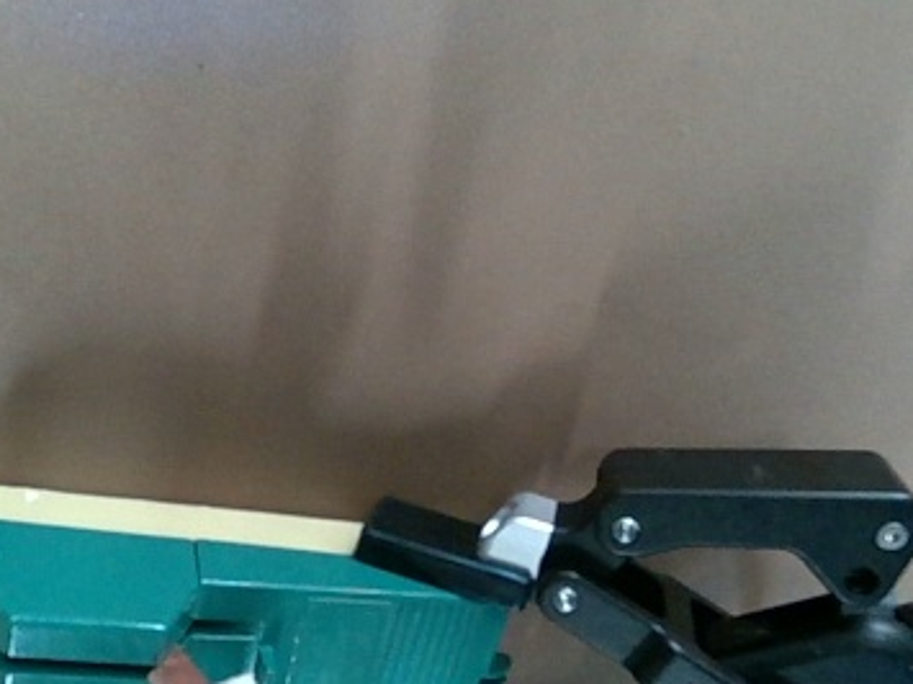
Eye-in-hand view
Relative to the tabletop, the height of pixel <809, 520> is 54 millimeters.
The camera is 192 millimeters above the tabletop.
